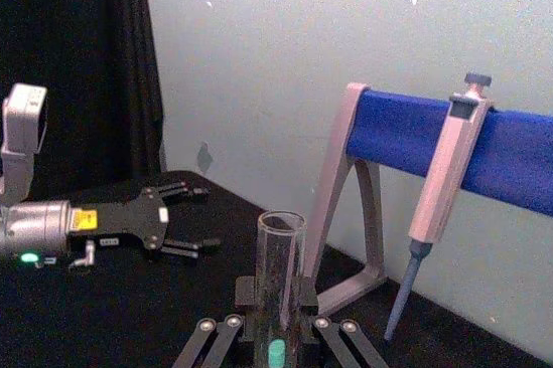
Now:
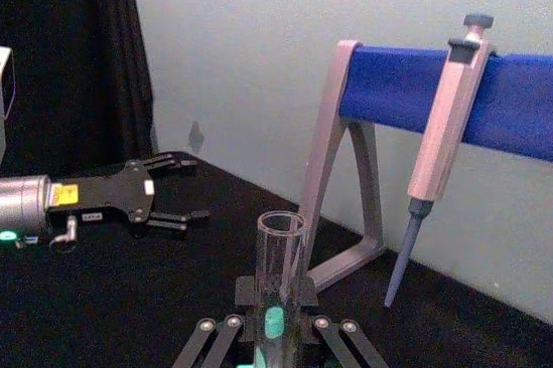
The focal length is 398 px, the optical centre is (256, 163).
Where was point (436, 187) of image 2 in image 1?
[436, 230]
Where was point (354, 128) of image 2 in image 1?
[359, 165]
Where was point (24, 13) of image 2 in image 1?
[44, 34]
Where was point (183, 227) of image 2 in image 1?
[195, 255]
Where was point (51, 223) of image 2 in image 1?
[71, 247]
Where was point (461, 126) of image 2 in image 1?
[460, 174]
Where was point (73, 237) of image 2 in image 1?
[91, 262]
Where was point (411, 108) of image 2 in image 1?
[414, 153]
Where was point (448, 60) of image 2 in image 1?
[449, 114]
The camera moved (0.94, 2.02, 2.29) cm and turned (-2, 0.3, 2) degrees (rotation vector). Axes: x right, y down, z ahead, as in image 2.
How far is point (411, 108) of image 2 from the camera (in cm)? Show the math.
Same point in image 1: (414, 153)
Lens distortion: small
Corrected for the turn = (414, 153) rotated by (2, -0.3, -2) degrees = (411, 134)
Parallax in y = 134 - 108 = 26 px
Pixels from centre = 134 - 163 = -29 px
Depth = (focal length * move down - pixels from centre * move ahead) / parallax = (398 * 2.02 - (-29) * 2.29) / 26 = (803.96 - (-66.41)) / 26 = 870.37 / 26 = 33.5 cm
